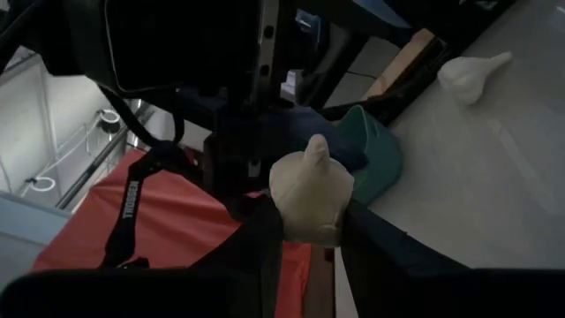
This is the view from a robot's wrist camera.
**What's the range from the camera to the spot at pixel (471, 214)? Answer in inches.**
Roughly 12.0 inches from the viewpoint.

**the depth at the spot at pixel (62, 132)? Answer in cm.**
I'd say 305.5 centimetres.

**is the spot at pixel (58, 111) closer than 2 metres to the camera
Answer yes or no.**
no

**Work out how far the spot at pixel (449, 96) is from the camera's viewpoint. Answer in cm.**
That's 41.0 centimetres.

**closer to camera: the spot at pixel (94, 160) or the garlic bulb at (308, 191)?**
The garlic bulb at (308, 191) sits closer.

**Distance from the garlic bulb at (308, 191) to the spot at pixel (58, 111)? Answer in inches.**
~145.2 inches

